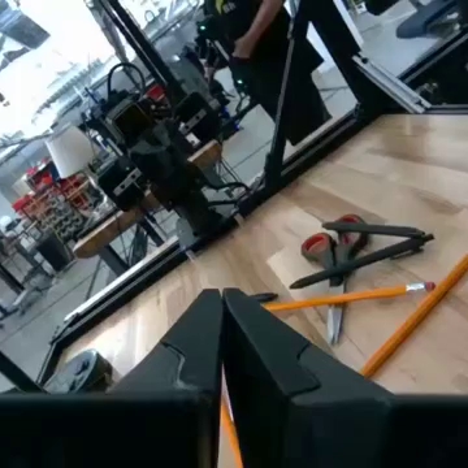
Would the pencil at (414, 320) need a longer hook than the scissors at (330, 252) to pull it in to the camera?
no

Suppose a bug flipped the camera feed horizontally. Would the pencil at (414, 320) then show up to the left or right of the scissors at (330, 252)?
left

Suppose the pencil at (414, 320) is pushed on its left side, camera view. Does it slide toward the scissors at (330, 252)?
no

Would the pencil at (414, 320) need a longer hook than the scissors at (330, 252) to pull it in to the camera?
no

